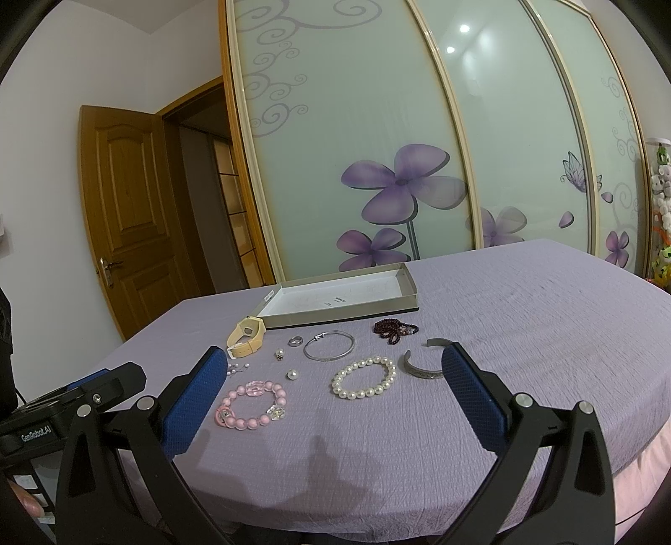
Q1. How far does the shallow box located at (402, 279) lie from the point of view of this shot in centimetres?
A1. 53.3 centimetres.

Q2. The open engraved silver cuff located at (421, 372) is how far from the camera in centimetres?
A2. 24.9 centimetres.

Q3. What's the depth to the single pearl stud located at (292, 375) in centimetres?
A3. 29.1 centimetres.

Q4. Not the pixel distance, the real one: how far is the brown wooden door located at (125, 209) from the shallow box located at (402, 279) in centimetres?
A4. 162.4 centimetres.

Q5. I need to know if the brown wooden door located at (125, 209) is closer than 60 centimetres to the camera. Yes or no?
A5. No.

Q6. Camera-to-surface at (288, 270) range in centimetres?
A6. 105.2 centimetres.

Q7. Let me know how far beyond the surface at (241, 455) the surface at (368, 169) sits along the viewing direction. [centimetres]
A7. 71.5 centimetres.

